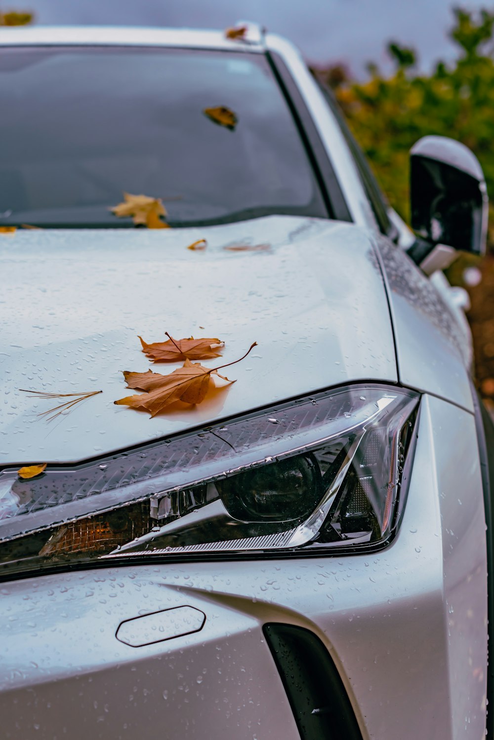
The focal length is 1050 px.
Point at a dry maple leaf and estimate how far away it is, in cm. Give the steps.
Pixel: (172, 386)
Opposite edges: (114, 402), (256, 343)
Size in the image = sqrt((256 - 114)^2 + (402 - 343)^2) = 154 px
Actual size ≈ 15.5 cm
Depth = focal length * actual size / size in the image = 1050 * 15.5 / 154 = 105.7 cm
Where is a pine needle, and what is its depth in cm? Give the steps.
Pixel: (61, 405)
Opposite edges: (19, 390), (102, 391)
Size in the image = sqrt((102 - 19)^2 + (391 - 390)^2) = 83 px
Actual size ≈ 8.2 cm
Depth = focal length * actual size / size in the image = 1050 * 8.2 / 83 = 103.7 cm
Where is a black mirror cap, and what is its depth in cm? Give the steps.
Pixel: (449, 194)
Opposite edges: (431, 136), (464, 250)
Size in the image = sqrt((464 - 431)^2 + (250 - 136)^2) = 119 px
Actual size ≈ 18.0 cm
Depth = focal length * actual size / size in the image = 1050 * 18.0 / 119 = 158.8 cm
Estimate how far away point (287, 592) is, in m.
0.981
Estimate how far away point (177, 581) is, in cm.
97.8
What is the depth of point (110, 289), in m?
1.200
